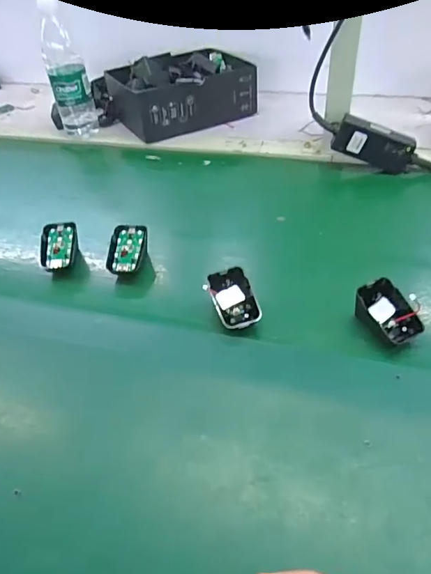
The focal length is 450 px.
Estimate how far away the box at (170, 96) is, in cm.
87.8
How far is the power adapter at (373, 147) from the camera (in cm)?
67.6
